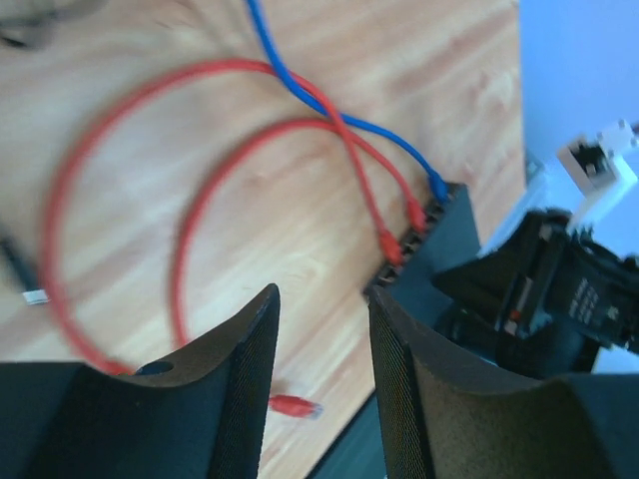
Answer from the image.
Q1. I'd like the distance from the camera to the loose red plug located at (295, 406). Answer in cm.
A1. I'd say 30 centimetres.

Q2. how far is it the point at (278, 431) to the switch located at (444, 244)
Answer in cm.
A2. Roughly 23 centimetres.

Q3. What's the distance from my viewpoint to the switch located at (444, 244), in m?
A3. 0.39 metres or so.

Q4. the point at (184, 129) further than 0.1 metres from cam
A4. yes

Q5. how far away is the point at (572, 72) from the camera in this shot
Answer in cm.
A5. Its depth is about 50 centimetres.

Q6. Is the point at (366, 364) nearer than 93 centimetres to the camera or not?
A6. yes

